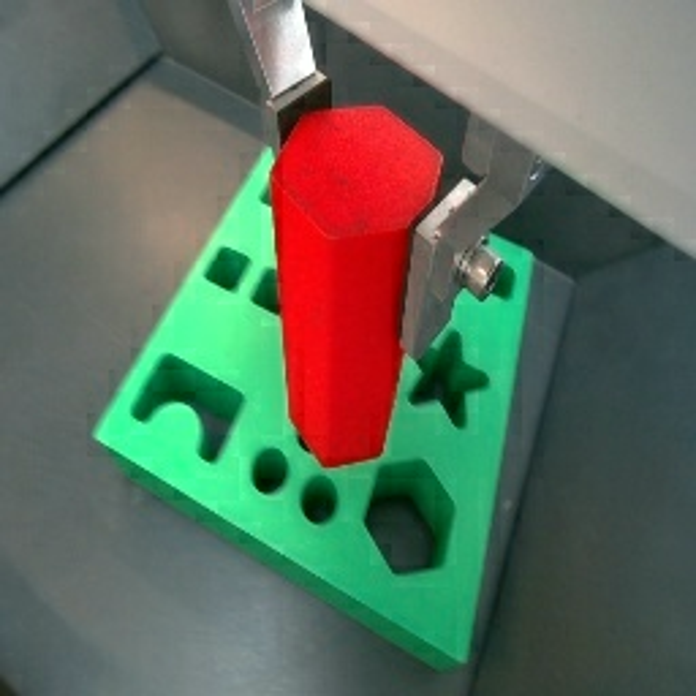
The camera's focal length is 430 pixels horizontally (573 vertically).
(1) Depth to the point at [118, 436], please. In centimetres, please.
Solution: About 25.3 centimetres.
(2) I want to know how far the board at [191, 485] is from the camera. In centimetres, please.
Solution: It's roughly 24.3 centimetres from the lens.
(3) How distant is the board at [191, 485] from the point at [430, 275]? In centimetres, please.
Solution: 18.3 centimetres
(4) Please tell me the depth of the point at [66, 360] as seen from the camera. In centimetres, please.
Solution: Roughly 32.8 centimetres.
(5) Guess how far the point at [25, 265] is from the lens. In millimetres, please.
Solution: The point at [25, 265] sits about 364 millimetres away.
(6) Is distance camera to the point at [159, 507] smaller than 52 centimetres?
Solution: yes
